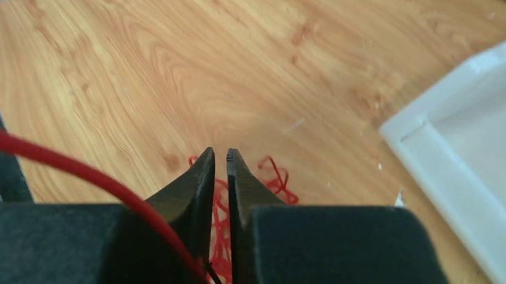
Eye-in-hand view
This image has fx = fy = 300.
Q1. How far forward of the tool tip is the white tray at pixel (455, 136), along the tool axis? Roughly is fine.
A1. 48 millimeters or so.

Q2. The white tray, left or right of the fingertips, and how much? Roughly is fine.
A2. It comes to 169 millimeters to the right.

